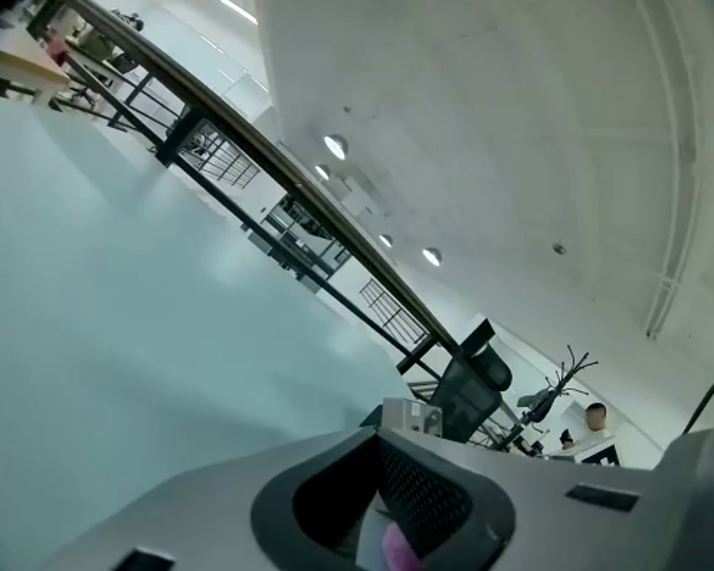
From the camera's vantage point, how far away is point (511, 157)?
8.097 ft

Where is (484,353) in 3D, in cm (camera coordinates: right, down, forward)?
(75.0, 38.8, 110.2)

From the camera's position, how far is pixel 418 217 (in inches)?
220.78

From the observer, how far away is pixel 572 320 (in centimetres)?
281.3

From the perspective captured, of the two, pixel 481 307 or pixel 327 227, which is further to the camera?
pixel 481 307

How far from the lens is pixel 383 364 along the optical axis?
72.7 cm

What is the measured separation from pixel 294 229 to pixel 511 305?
7002mm

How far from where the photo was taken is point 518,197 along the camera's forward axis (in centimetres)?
281.2

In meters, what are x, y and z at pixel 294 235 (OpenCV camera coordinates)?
(-2.176, -1.768, 7.523)

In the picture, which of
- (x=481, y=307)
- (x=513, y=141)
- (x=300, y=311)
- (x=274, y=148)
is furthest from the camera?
(x=481, y=307)

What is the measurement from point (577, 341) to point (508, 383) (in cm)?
316.8

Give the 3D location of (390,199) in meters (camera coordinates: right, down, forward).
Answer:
(0.912, -2.454, 5.960)

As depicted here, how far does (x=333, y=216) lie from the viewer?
2.628ft

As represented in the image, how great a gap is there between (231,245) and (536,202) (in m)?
3.810

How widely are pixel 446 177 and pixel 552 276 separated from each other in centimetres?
277.1

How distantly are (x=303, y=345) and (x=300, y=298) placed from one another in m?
0.239

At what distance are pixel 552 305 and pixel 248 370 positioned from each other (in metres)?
4.889

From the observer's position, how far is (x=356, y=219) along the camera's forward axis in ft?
23.132

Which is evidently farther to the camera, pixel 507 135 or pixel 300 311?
pixel 507 135

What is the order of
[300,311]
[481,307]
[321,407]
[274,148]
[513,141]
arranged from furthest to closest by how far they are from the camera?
[481,307], [513,141], [274,148], [300,311], [321,407]

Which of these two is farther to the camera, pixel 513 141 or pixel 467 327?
pixel 467 327

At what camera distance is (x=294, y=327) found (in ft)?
1.451

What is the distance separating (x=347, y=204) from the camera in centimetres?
687.3
